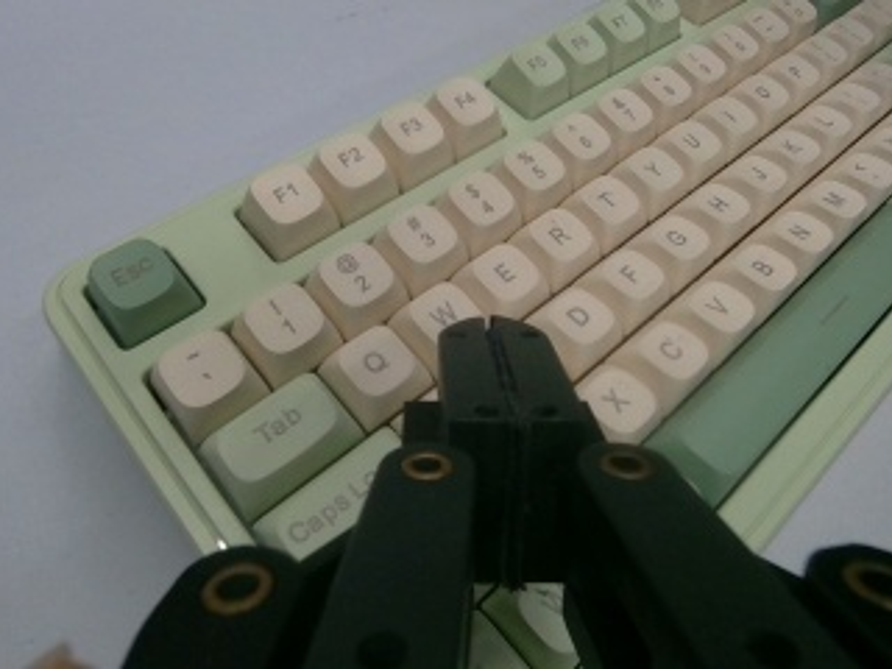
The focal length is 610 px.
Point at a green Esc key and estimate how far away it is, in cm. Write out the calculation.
Location: (143, 294)
Edge pixels: (114, 250), (163, 328)
Apparent span = sqrt((163 - 114)^2 + (328 - 250)^2) = 92 px
Physical span ≈ 1.9 cm
Distance from the camera = focal length * physical span / apparent span = 610 * 1.9 / 92 = 12.6 cm
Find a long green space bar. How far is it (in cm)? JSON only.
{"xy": [726, 425], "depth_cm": 12.5}
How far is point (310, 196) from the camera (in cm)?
14.1
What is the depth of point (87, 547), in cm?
13.2
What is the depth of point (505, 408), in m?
0.076
